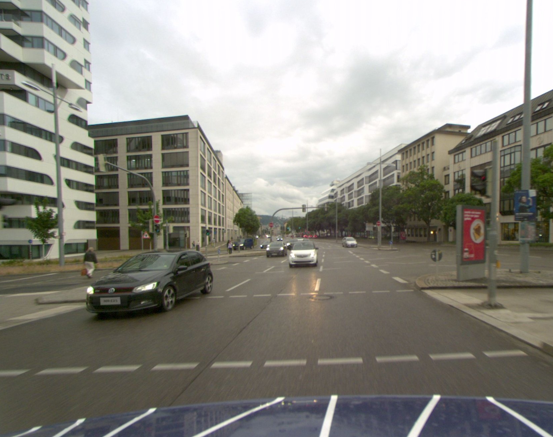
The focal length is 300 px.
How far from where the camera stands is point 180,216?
246 feet

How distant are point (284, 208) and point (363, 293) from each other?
33.5 metres

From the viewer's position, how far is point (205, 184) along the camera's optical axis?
68204mm

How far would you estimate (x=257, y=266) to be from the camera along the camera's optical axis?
2049 centimetres

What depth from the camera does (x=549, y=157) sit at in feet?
96.4

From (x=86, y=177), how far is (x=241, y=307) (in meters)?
56.7

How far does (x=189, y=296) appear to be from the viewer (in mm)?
8763

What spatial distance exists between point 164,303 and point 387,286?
6.53m

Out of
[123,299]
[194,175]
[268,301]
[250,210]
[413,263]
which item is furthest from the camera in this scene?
[250,210]

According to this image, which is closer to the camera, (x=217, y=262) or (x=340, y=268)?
(x=340, y=268)

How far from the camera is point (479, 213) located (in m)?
9.05

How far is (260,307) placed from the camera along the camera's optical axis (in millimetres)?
7834

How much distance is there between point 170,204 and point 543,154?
196ft

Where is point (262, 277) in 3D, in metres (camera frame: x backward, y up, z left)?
(-14.57, -2.83, 0.53)

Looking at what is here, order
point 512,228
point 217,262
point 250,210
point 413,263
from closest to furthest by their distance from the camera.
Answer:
point 413,263 < point 217,262 < point 512,228 < point 250,210

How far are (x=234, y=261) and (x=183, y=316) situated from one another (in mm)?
18470

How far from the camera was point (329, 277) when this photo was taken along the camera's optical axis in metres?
13.3

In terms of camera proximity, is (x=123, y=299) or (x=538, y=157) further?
(x=538, y=157)

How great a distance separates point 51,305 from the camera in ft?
32.7

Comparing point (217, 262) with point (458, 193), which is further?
point (458, 193)

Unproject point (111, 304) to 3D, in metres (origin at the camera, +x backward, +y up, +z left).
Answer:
(-7.00, -1.82, 3.34)

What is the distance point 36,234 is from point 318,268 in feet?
145

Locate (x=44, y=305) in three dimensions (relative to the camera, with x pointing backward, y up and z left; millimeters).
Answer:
(-10187, -2605, 6576)
